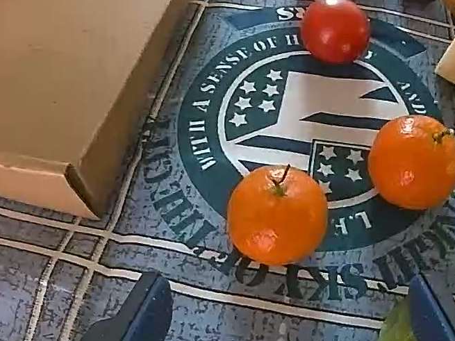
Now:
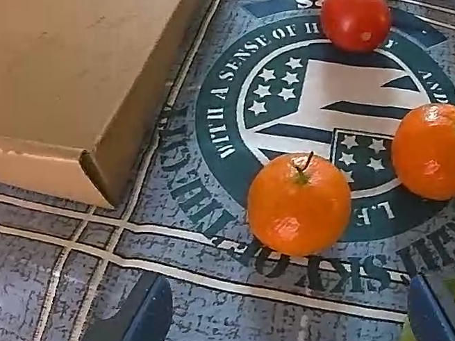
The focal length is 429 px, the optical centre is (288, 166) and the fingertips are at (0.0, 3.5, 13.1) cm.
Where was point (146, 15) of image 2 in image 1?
[132, 27]
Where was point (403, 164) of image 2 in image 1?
[380, 175]
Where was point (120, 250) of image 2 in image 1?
[105, 260]
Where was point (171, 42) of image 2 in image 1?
[155, 54]
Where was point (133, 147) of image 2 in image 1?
[117, 159]
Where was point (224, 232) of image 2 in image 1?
[205, 242]
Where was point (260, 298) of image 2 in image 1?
[240, 307]
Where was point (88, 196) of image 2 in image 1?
[74, 207]
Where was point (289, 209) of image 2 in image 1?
[266, 221]
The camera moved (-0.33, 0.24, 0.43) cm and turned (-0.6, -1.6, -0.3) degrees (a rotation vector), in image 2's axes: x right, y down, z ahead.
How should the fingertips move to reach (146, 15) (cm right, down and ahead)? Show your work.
In image 1: (132, 27)
Lens distortion: too large to triangulate
Depth by eye ≈ 20.5 cm
Right of the camera ≈ -7.4 cm
Down from the camera ≈ -7.8 cm
From the fingertips = (right, down, depth) − fingertips = (-7.4, -7.8, 20.5) − (0.0, 3.5, 13.1) = (-7.4, -11.3, 7.4) cm
Between the fingers? no
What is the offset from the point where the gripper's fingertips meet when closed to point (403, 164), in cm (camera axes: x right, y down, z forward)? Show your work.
In image 1: (380, 175)
Lens distortion: too large to triangulate
Depth by eye ≈ 14.8 cm
Right of the camera = (x − centre x) × depth ÷ focal length = (403 − 288) × 14.8 ÷ 429 = 4.0 cm
Down from the camera = (y − centre y) × depth ÷ focal length = (164 − 166) × 14.8 ÷ 429 = -0.1 cm
From the fingertips = (right, down, depth) − fingertips = (4.0, -0.1, 14.8) − (0.0, 3.5, 13.1) = (4.0, -3.6, 1.7) cm
Between the fingers? no
